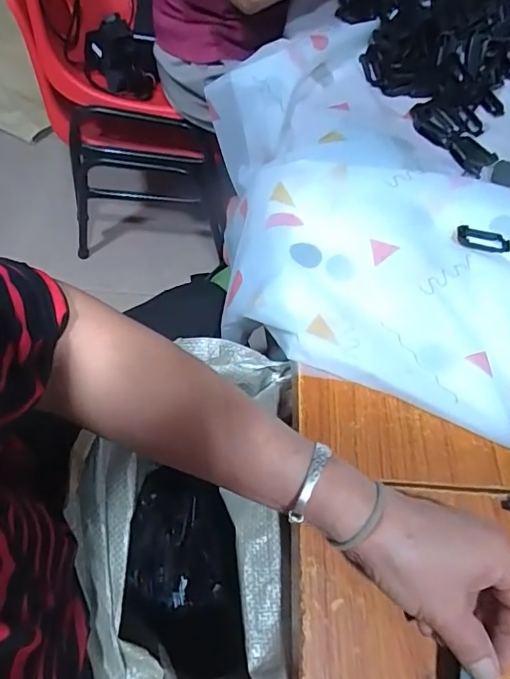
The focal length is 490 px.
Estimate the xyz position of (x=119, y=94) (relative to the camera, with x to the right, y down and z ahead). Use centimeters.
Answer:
(-23.6, -42.3, 82.8)

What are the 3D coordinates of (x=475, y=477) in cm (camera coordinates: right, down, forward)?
(17.2, 10.9, 39.5)

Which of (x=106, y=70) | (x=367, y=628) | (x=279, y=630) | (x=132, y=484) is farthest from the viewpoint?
(x=106, y=70)

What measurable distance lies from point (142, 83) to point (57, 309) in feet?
2.36

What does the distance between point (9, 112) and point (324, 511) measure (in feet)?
4.59

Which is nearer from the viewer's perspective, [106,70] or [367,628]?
[367,628]

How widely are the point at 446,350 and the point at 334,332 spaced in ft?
0.32

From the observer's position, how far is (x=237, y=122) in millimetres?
562

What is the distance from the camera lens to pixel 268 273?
470 millimetres

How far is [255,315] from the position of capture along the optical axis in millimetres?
457

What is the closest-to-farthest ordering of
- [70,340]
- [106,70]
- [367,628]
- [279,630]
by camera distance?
[70,340], [367,628], [279,630], [106,70]

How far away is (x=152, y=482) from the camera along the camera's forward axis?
65.7 cm

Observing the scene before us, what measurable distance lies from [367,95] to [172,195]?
490 mm

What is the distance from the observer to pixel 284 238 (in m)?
0.48

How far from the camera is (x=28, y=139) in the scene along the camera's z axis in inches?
50.20

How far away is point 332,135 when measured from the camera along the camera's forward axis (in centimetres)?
51.6

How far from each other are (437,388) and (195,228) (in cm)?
88.9

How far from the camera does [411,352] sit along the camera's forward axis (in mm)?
430

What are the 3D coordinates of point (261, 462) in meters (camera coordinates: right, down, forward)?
(0.003, 0.073, 0.292)

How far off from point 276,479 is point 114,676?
25.6cm

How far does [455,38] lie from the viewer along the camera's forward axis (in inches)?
23.33

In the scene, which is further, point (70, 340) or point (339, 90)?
point (339, 90)
